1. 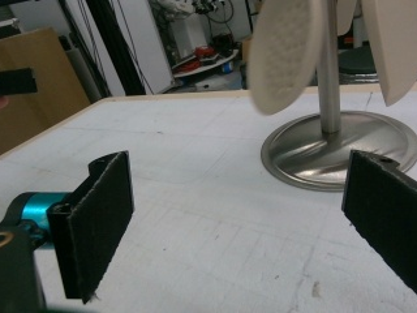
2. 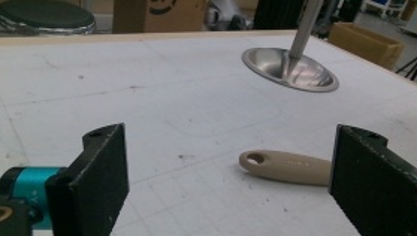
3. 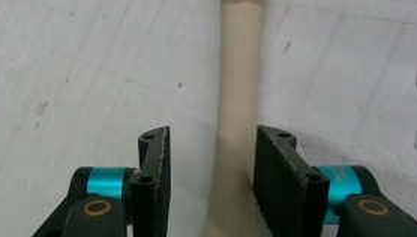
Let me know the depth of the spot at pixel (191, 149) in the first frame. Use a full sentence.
In camera coordinates, the spot at pixel (191, 149) in the first frame has a depth of 368 mm.
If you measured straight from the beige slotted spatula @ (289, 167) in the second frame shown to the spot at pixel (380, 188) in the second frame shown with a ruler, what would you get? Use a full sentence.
The straight-line distance between the beige slotted spatula @ (289, 167) in the second frame shown and the spot at pixel (380, 188) in the second frame shown is 180 mm.
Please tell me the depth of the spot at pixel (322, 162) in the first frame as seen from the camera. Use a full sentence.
Relative to the camera, the spot at pixel (322, 162) in the first frame sits at a depth of 261 mm.
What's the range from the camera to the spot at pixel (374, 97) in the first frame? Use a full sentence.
Relative to the camera, the spot at pixel (374, 97) in the first frame sits at a depth of 349 mm.
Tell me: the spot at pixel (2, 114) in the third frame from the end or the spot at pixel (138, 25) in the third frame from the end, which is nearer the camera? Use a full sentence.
Of the spot at pixel (2, 114) in the third frame from the end and the spot at pixel (138, 25) in the third frame from the end, the shallower in depth is the spot at pixel (2, 114) in the third frame from the end.
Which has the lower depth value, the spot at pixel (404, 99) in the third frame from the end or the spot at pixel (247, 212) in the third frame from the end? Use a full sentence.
Of the spot at pixel (404, 99) in the third frame from the end and the spot at pixel (247, 212) in the third frame from the end, the one in front from the camera's view is the spot at pixel (247, 212) in the third frame from the end.
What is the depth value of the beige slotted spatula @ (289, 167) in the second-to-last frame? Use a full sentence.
The beige slotted spatula @ (289, 167) in the second-to-last frame sits 259 mm from the camera.
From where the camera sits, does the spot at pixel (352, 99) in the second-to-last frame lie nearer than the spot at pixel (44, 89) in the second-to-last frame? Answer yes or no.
No.
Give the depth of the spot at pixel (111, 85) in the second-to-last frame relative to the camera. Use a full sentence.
The spot at pixel (111, 85) in the second-to-last frame is at a depth of 339 mm.
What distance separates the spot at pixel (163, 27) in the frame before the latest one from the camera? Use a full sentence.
The spot at pixel (163, 27) in the frame before the latest one is at a depth of 1899 mm.
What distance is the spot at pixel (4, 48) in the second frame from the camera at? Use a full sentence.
Seen from the camera, the spot at pixel (4, 48) in the second frame lies at a depth of 358 mm.
